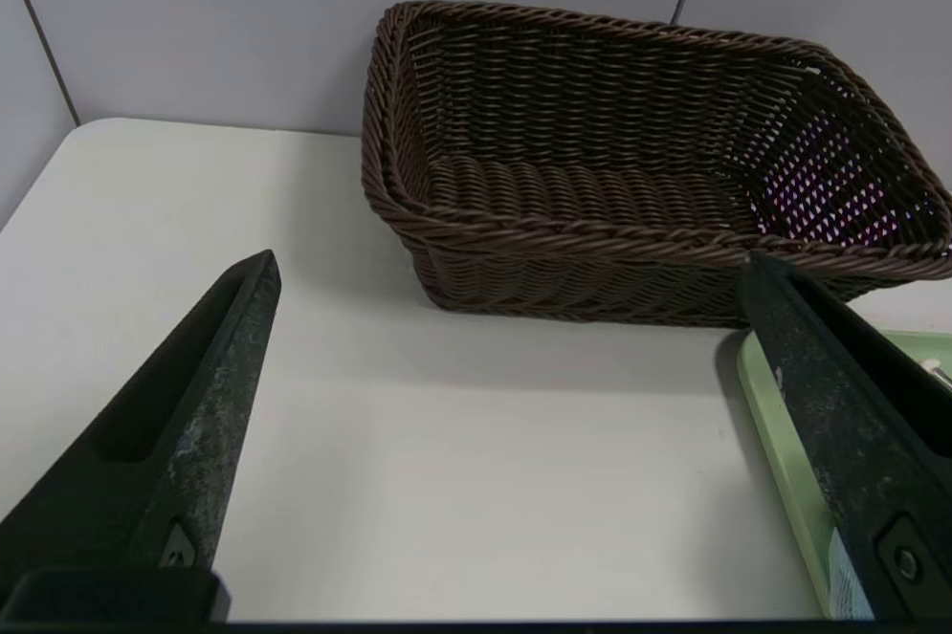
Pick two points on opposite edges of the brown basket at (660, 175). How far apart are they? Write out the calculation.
Actual size ≈ 18.9 cm
Opposite edges: (656, 324), (680, 25)
Apparent size = √((680 − 656)² + (324 − 25)²) = 300 px
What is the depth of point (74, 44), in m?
0.403
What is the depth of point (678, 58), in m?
0.392
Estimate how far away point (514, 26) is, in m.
0.376
